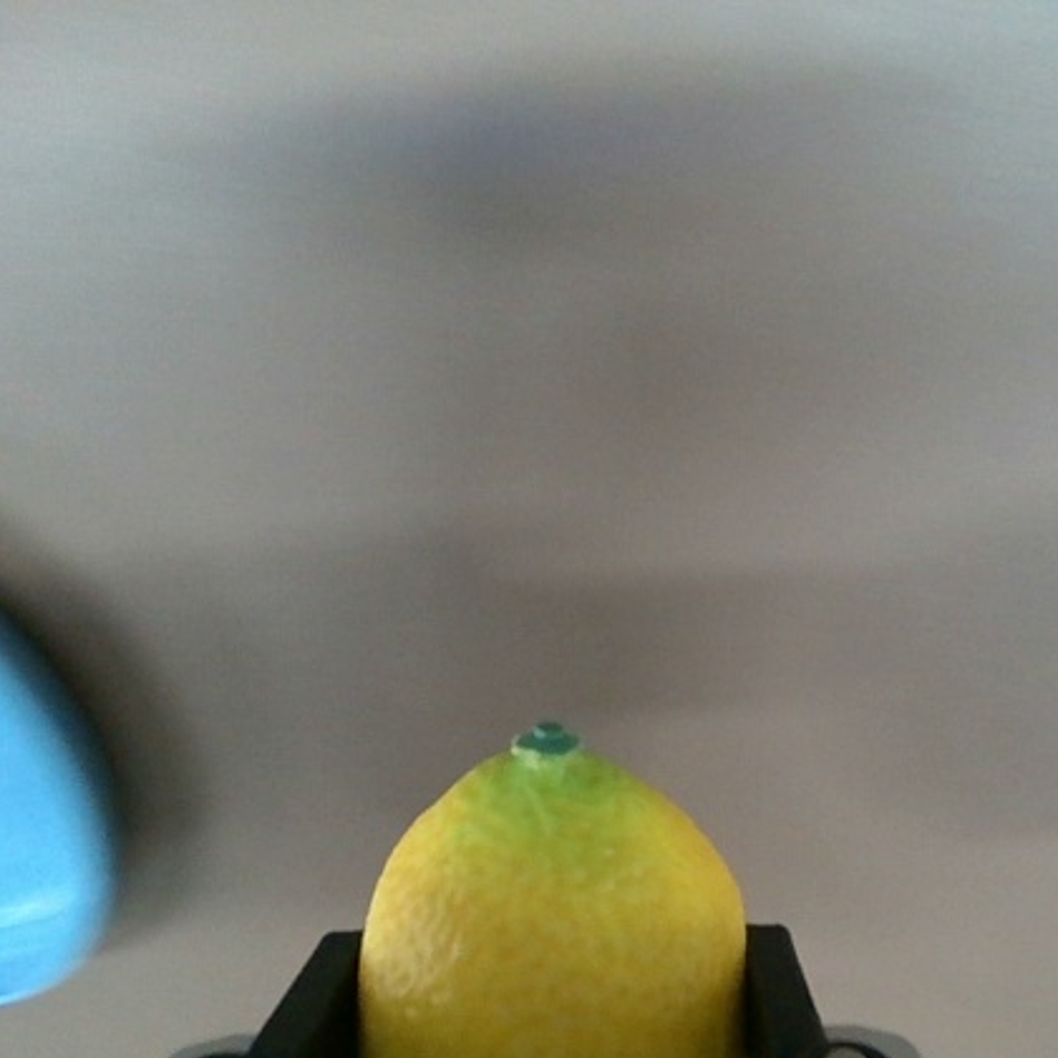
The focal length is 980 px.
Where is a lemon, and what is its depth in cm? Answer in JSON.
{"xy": [550, 981], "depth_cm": 12.6}
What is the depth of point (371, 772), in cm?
29.3
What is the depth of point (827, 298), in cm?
21.0
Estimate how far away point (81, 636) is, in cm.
28.8
